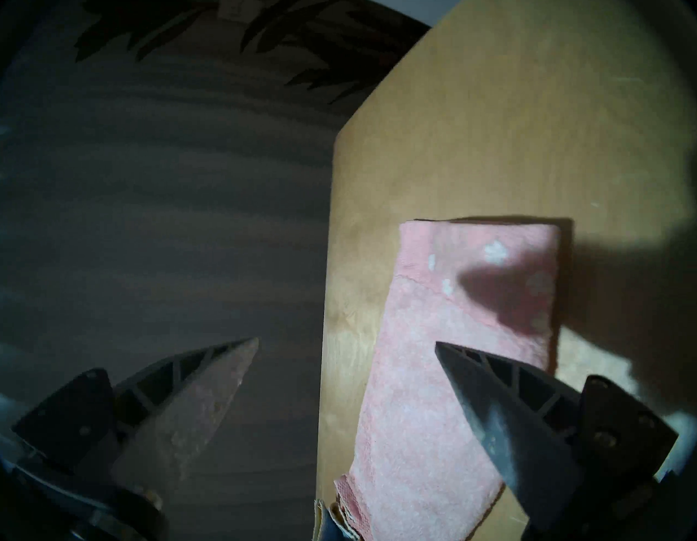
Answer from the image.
Prompt: Checking: how far is the spot at pixel (342, 267) from my camera right now (inches)? Roughly is fine.
Response: 17 in

Prompt: What's the distance to the spot at pixel (321, 297) from the camera position (inches)? Roughly is fine.
Response: 41 in

Prompt: Tell me the distance from the viewpoint to the spot at pixel (284, 208). I need it in inches. Roughly is fine.
Response: 38 in

